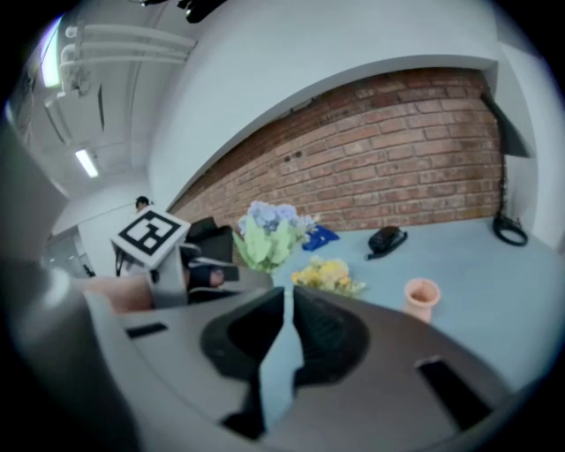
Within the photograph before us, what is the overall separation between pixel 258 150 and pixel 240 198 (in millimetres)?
392

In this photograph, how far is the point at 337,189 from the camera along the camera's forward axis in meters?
0.603

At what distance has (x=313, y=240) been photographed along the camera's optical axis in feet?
1.904

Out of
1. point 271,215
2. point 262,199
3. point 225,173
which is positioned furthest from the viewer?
point 225,173

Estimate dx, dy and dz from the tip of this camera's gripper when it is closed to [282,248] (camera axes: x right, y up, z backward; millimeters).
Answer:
(4, 12, -90)

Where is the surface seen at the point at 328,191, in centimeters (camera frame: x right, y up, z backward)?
(21.7, 15.0, -62.9)

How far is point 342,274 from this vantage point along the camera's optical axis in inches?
11.11

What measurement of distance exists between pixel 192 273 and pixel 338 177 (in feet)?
2.093

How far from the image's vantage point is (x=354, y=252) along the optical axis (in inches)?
17.70

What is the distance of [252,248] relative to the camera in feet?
0.631

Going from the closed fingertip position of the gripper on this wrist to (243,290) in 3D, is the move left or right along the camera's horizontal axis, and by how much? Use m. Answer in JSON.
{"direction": "left", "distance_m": 0.038}

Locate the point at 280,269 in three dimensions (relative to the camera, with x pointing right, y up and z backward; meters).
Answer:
(-0.018, -0.184, -0.488)

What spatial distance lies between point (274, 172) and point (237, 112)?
0.403 metres

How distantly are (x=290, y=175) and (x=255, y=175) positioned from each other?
10.50 inches

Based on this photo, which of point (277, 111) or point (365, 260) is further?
point (277, 111)

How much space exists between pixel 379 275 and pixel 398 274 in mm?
55

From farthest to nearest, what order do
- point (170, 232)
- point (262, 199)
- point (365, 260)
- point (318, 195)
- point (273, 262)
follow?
point (262, 199) > point (318, 195) > point (365, 260) > point (273, 262) > point (170, 232)

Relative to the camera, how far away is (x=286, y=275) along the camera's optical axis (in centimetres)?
43.8

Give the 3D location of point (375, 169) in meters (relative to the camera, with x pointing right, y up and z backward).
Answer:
(0.390, 0.222, -0.485)

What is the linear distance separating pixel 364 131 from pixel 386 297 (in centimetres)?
60.8

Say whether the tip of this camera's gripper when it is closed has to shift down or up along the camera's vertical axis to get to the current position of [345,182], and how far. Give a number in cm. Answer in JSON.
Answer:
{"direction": "up", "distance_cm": 23.5}

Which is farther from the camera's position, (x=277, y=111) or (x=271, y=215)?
(x=277, y=111)

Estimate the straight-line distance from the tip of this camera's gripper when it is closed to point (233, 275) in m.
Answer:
0.056

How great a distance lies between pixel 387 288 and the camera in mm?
257

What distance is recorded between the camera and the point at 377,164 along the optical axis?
47.4 centimetres

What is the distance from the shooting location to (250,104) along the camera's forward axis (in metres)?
0.531
